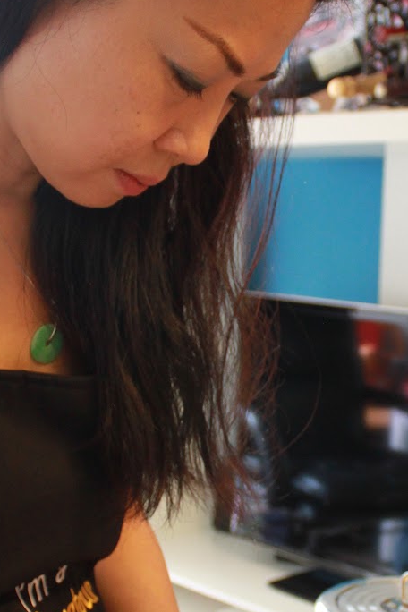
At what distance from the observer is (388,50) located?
2401mm

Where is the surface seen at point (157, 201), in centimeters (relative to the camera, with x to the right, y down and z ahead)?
(-4, -9, 109)

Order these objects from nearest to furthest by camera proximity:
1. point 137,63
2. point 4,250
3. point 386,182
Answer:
point 137,63 → point 4,250 → point 386,182

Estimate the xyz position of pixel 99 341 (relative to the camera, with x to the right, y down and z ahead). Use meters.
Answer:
(-0.09, 0.03, 1.05)

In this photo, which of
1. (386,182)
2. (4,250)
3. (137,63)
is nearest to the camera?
(137,63)

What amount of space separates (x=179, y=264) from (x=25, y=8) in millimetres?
309

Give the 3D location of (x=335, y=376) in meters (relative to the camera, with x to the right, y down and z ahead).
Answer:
(0.29, 0.16, 2.63)

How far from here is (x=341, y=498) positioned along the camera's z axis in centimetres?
263

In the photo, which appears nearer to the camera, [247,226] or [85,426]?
[85,426]

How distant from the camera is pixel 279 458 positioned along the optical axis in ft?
9.05

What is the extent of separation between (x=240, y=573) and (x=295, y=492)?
0.26 m

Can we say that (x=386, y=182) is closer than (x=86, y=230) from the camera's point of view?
No

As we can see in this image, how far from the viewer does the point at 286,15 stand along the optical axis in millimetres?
886

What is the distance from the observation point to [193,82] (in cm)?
87

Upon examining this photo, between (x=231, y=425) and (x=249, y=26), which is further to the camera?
(x=231, y=425)

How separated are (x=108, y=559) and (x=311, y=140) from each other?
1470mm

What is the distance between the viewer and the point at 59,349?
40.9 inches

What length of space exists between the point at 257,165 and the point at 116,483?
1.17 ft

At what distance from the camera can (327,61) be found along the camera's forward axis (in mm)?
2596

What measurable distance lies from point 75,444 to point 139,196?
239mm

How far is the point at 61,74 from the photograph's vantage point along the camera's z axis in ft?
2.87

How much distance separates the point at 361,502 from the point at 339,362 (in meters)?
0.31

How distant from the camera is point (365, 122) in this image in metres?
2.31
